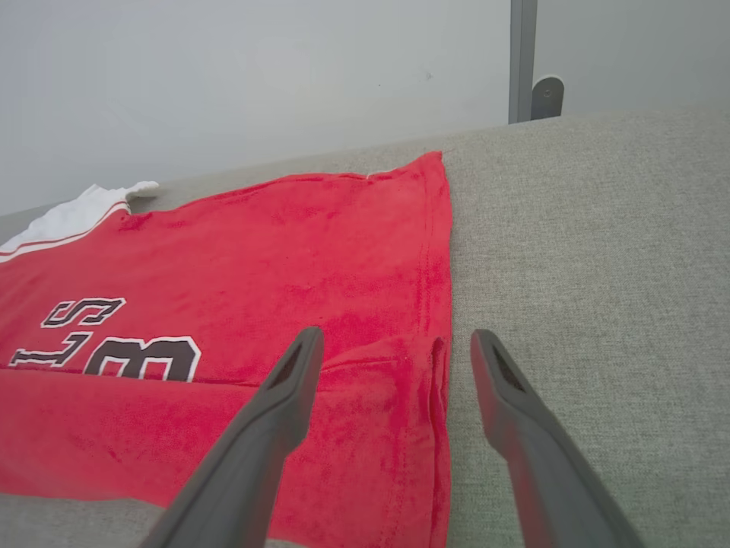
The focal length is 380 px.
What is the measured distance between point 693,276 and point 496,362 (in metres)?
0.163

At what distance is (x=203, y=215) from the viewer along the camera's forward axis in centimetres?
31.3

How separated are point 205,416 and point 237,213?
170 mm

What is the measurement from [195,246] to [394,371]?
191 mm

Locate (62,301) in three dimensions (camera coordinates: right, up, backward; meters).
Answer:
(-0.228, -0.021, -0.292)

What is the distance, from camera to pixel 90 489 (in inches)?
7.32

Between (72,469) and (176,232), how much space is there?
7.03 inches

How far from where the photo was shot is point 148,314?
0.843ft

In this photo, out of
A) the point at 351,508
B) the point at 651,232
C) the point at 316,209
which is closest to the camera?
the point at 351,508

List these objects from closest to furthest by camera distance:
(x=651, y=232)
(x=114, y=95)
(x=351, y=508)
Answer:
1. (x=351, y=508)
2. (x=651, y=232)
3. (x=114, y=95)

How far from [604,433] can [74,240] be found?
0.423 meters

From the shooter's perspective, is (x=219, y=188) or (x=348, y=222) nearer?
(x=348, y=222)

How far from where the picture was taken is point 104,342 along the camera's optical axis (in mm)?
252

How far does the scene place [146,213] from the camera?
0.327 meters

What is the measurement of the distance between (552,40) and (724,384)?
1.594 feet

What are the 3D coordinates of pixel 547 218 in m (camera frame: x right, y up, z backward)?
(0.115, 0.035, -0.227)

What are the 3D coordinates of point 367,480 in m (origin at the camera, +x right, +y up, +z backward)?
(0.001, -0.087, -0.157)

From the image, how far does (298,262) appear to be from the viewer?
0.818 ft

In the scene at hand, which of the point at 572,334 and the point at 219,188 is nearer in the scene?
the point at 572,334

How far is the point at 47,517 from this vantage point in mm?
195

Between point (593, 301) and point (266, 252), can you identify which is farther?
point (266, 252)

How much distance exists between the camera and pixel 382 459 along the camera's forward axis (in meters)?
0.160

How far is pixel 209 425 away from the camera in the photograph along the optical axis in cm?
17.6
